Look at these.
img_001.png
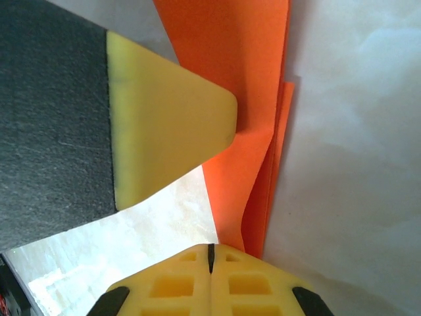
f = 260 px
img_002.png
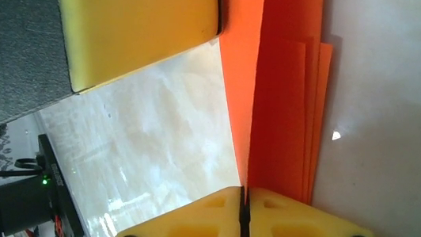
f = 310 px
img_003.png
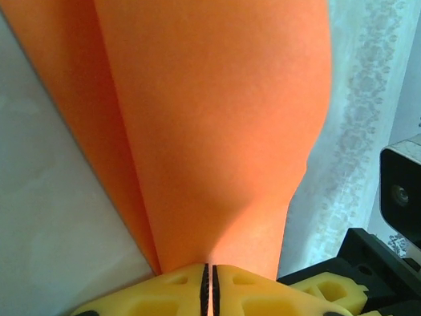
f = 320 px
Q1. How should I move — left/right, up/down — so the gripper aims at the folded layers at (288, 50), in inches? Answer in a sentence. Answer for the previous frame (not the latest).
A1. In the wrist camera view, aligning the jaws with the folded layers at (288, 50) takes a move of 0.4 inches to the right and 1.9 inches up.

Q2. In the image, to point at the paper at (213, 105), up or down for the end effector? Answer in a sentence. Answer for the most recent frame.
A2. To line up on the paper at (213, 105), the camera view shows the gripper should go up.

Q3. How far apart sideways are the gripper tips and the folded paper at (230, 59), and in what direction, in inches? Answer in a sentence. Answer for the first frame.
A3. To be in line with the folded paper at (230, 59), the fingertips should slide 0.2 inches to the right.

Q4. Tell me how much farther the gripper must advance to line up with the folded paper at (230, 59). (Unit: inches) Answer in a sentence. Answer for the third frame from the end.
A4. The forward offset of the folded paper at (230, 59) from the gripper's fingertips along the gripper's pointing direction is 0.7 inches.

